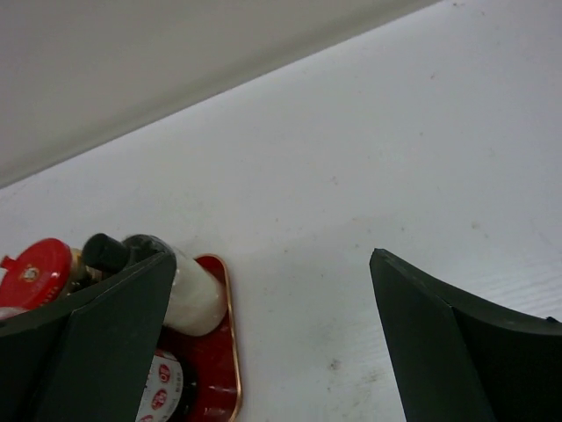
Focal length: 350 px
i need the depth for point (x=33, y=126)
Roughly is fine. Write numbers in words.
Fifty-nine centimetres.
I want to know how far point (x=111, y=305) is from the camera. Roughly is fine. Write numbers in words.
Ten centimetres.
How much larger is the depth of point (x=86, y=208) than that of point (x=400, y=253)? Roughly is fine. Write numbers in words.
Twenty centimetres.
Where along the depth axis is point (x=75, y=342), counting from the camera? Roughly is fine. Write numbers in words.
Eight centimetres.
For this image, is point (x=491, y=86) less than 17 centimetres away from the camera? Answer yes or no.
No.
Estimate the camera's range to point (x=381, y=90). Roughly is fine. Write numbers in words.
Forty-three centimetres.
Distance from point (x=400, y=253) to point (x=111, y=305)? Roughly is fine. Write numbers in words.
Twenty-seven centimetres.
